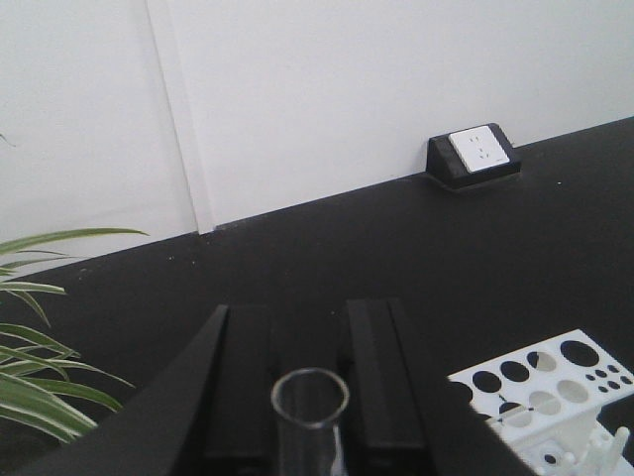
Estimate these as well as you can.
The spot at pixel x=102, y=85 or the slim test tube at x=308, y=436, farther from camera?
I'd go with the spot at pixel x=102, y=85.

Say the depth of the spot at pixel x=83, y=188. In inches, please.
Maybe 28.2 in.

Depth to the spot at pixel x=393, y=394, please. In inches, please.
Roughly 3.6 in from the viewpoint.

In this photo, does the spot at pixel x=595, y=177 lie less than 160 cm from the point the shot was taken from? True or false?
True.

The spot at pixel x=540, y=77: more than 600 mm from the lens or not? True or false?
True.

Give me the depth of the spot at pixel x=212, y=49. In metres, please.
Roughly 0.693 m from the viewpoint.

